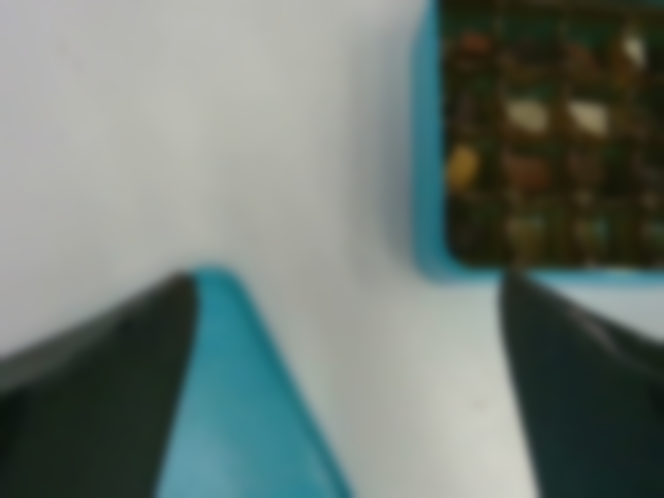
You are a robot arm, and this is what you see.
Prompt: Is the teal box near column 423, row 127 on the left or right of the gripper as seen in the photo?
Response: Right

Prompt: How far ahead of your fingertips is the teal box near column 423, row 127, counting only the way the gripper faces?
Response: 17.1 centimetres

